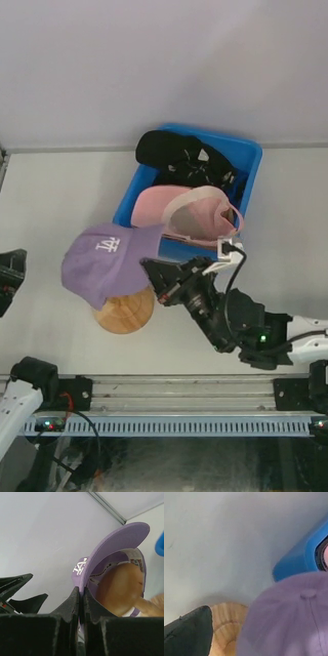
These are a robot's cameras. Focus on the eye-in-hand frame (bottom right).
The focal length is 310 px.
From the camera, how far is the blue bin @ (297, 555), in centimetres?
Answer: 49.6
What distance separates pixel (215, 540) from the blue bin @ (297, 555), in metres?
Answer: 0.132
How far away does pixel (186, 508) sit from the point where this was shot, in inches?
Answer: 19.3
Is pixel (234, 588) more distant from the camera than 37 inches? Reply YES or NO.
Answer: NO
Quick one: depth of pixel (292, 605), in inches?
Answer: 10.3
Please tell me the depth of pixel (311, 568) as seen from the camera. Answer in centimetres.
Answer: 45.7
